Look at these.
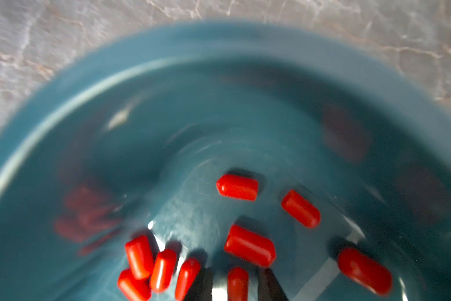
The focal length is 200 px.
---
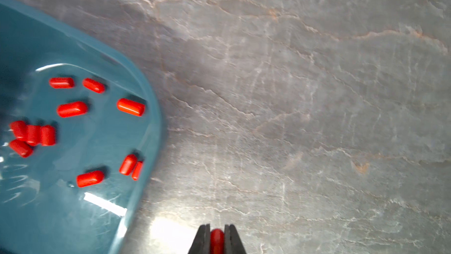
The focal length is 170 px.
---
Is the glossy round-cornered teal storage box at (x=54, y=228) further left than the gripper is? yes
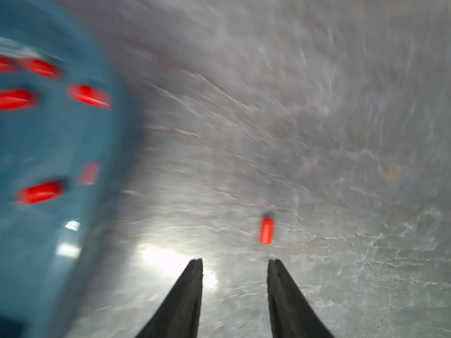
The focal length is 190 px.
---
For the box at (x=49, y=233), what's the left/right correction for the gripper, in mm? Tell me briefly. Best guess: 143 millimetres left.
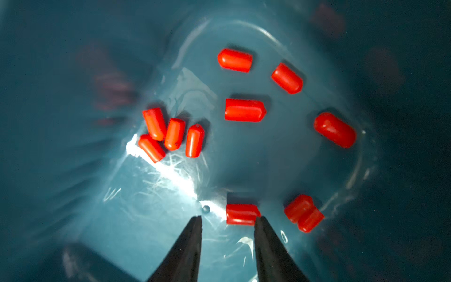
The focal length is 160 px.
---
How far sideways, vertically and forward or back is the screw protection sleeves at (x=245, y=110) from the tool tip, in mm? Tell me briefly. Travel 10 millimetres right, 60 millimetres up and 25 millimetres forward.
